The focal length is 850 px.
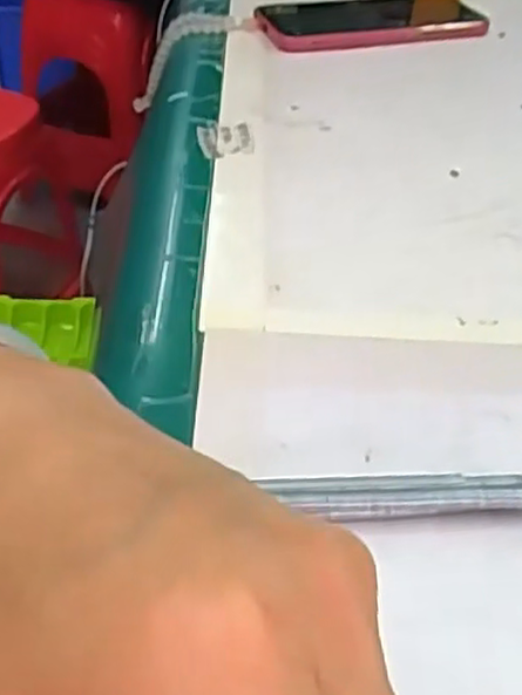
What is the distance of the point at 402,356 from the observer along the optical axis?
13.13 inches

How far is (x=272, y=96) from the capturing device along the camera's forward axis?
51.5 cm

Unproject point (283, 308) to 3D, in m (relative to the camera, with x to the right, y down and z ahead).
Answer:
(0.009, -0.017, 0.353)

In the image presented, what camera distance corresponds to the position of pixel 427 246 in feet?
1.289

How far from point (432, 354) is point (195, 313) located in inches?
3.73

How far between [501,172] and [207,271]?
7.15 inches

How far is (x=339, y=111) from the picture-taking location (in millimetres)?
507

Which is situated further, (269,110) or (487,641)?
(269,110)

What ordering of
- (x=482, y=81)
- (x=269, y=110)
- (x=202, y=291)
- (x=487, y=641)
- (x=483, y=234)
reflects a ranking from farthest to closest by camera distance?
(x=482, y=81)
(x=269, y=110)
(x=483, y=234)
(x=202, y=291)
(x=487, y=641)

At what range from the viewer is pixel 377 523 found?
262 mm

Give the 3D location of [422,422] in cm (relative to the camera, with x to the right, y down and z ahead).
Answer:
(5.6, 2.5, 30.2)

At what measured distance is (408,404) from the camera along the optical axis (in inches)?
12.21

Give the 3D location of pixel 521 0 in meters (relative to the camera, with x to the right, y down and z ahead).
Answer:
(0.212, -0.286, 0.691)

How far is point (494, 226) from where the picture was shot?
0.412 meters

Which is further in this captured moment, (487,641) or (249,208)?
(249,208)

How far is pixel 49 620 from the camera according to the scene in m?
0.130

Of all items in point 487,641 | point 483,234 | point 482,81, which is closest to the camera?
point 487,641

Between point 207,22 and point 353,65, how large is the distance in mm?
121

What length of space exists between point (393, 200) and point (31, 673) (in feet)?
1.094

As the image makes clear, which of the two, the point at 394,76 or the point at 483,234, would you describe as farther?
the point at 394,76

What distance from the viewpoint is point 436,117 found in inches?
19.82

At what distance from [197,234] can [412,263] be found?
0.098 meters

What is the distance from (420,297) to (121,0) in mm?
1526
